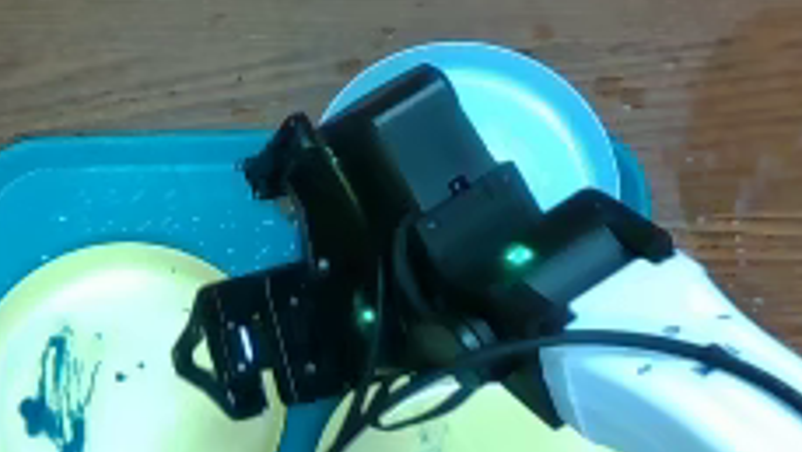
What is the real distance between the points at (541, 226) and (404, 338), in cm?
11.7
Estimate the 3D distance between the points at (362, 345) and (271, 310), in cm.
4.5
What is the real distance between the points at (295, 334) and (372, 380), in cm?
4.8
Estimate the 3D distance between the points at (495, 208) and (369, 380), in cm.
13.7
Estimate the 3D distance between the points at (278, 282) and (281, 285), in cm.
0.2
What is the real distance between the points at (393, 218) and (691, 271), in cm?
14.0
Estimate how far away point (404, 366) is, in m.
0.73
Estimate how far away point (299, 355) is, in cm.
74.2
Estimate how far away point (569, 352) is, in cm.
56.8
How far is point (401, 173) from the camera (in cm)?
65.6
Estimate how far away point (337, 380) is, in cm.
75.1
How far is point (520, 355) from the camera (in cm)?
59.9
